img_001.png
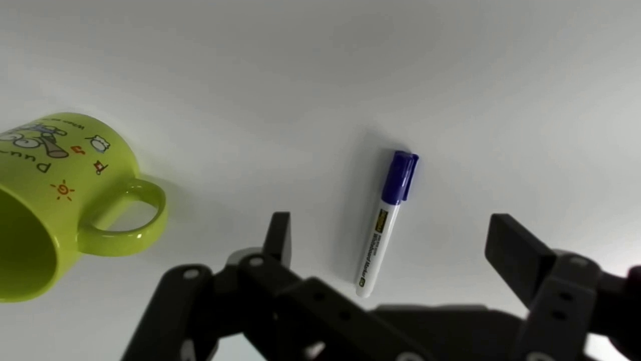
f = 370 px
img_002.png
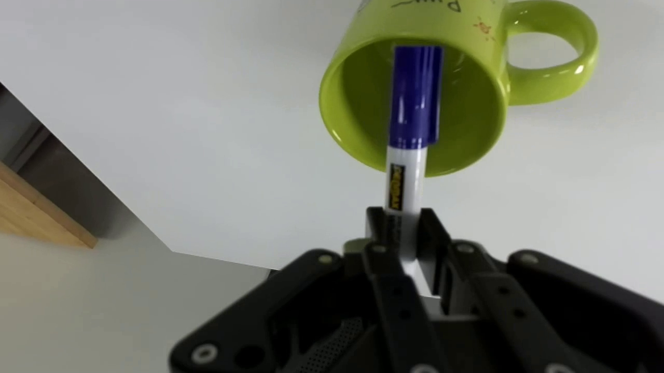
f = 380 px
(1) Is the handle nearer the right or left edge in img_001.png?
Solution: Left
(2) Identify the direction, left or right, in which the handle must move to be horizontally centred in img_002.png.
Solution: Left
